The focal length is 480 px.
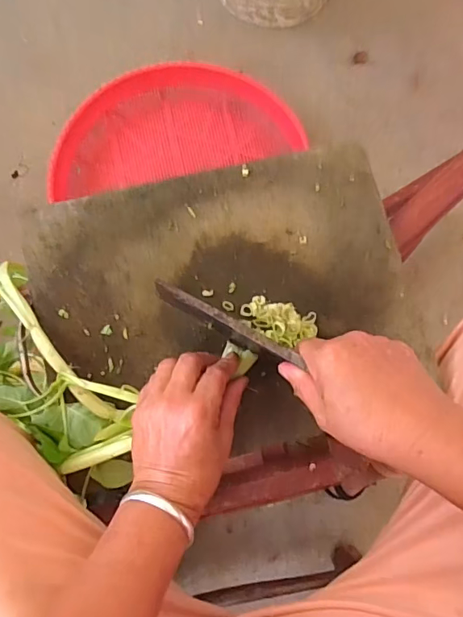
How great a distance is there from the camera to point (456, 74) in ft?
3.11

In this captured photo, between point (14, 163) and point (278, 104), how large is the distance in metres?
0.52

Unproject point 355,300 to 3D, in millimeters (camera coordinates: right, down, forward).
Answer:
(120, -7, 461)

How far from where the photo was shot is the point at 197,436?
1.177ft

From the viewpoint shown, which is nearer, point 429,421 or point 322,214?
point 429,421

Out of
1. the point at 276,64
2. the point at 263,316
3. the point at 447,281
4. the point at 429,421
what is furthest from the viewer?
the point at 276,64

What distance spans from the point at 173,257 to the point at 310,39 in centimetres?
75.0

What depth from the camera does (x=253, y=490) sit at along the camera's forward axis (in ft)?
1.45

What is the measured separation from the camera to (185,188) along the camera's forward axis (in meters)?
0.48

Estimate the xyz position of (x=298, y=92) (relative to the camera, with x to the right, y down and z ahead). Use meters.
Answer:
(0.132, -0.429, 0.943)

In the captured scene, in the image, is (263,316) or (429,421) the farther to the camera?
(263,316)

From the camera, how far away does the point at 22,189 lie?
35.85 inches

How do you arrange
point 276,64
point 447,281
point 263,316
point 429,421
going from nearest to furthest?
point 429,421, point 263,316, point 447,281, point 276,64

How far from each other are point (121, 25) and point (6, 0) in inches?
10.04

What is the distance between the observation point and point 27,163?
0.93 meters

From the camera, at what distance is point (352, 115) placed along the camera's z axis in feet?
3.04

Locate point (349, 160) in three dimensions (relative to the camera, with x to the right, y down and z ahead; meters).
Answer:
(0.122, -0.153, 0.492)

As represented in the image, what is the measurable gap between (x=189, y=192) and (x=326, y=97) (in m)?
0.59

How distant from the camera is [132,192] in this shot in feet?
1.57

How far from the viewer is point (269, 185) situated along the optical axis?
1.591 ft

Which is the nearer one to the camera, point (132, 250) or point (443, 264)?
point (132, 250)

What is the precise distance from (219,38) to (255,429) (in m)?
0.88

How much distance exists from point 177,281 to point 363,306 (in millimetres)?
182
